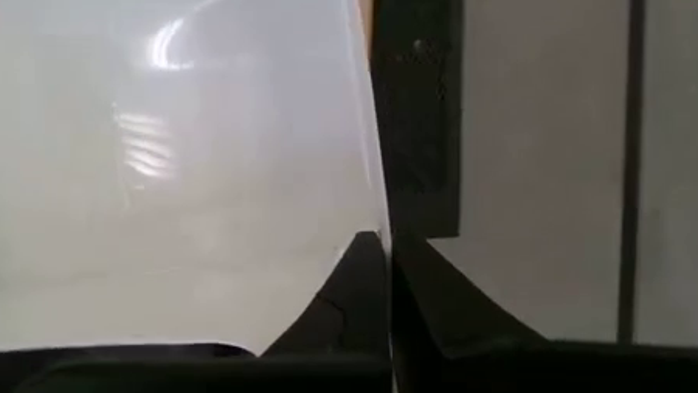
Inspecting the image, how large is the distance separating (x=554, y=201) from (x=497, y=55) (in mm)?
467

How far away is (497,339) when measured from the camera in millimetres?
63

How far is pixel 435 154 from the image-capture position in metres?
0.69

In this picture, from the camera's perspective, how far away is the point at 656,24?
168.8 centimetres

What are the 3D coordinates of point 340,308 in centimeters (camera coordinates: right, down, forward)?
(-0.1, 1.5, 7.0)

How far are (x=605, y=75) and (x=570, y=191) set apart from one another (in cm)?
39.4

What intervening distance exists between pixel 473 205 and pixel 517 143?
23.2cm

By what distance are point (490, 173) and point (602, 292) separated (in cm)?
57.6

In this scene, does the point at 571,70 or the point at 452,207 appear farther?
the point at 571,70

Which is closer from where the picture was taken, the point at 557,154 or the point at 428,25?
the point at 428,25

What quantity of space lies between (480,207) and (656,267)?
75.6 centimetres

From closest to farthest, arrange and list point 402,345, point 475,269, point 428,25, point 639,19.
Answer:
point 402,345 → point 428,25 → point 475,269 → point 639,19

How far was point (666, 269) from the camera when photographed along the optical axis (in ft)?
5.73

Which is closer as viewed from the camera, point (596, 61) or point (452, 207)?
point (452, 207)

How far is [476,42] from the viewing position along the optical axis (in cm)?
139.6

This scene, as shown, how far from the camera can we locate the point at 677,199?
5.744 feet

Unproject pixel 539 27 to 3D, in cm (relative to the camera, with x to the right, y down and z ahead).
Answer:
(56.0, -50.1, 148.9)

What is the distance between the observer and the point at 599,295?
5.340 feet

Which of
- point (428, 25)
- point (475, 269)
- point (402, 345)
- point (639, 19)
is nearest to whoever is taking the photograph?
point (402, 345)

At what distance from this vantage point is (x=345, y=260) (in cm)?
8.9

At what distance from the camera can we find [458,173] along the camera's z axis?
70.7 centimetres

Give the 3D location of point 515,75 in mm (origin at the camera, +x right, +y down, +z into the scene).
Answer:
(478, -350, 1458)

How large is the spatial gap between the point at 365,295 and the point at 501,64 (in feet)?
4.86
